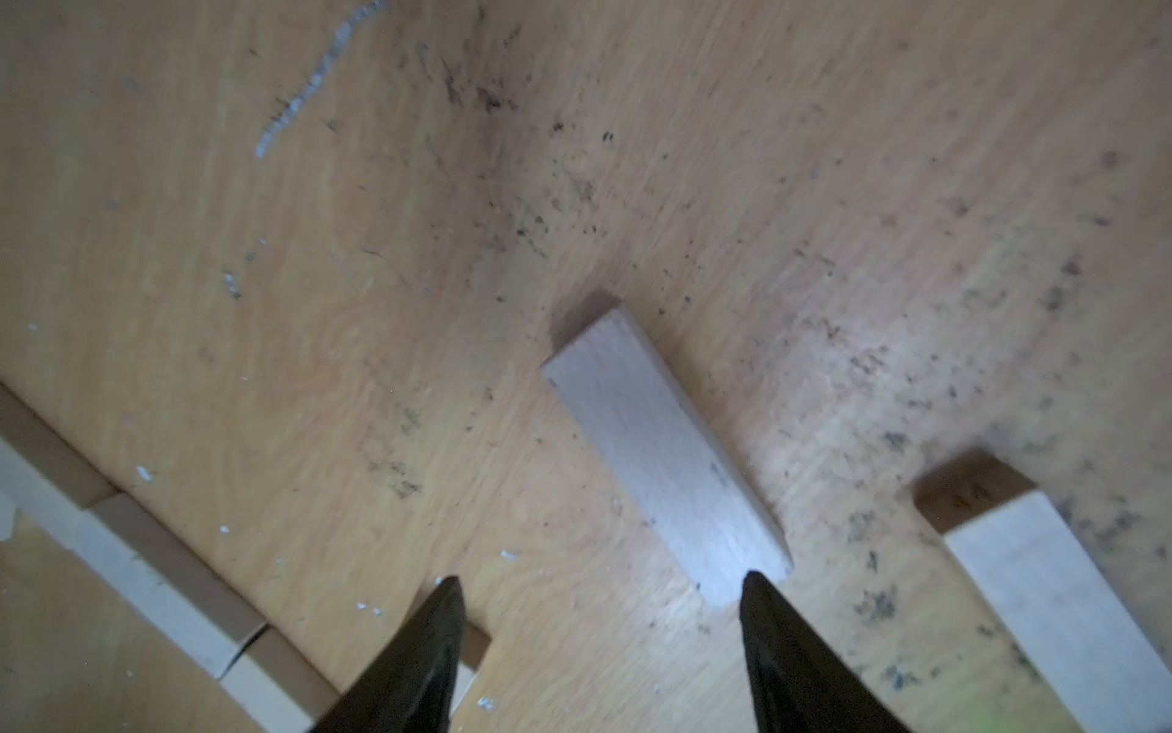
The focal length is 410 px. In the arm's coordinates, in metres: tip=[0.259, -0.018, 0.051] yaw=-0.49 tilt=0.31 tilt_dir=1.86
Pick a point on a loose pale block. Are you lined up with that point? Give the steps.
Loose pale block: pixel (659, 456)
Going straight down, the gripper lands at: (623, 493)
Gap right in the image ~ 0.012 m
Gap up in the image ~ 0.020 m
Image right, in the arm's axes = (cos(yaw), sin(yaw)) = (cos(-0.49), sin(-0.49)) = (0.882, -0.471)
Image up, in the arm's axes = (-sin(yaw), cos(yaw)) = (0.471, 0.882)
Move = gap right * image right + gap up * image up = 0.012 * (0.882, -0.471) + 0.020 * (0.471, 0.882) = (0.020, 0.012) m
Goal = tip + move = (0.259, -0.018) + (0.020, 0.012) = (0.279, -0.006) m
Length of the move = sqrt(0.020**2 + 0.012**2) = 0.023 m
Lined up (within 0.02 m)? 0.023 >= 0.02, so no
